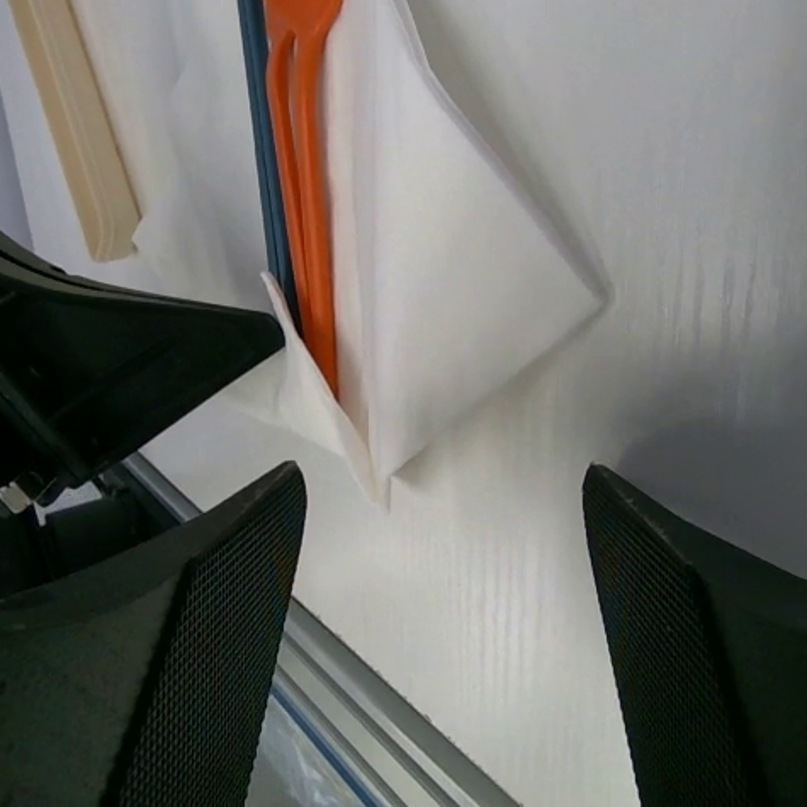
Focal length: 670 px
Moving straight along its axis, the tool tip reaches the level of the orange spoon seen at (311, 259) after 3.7 inches.
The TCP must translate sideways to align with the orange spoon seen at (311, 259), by 1.7 inches left.
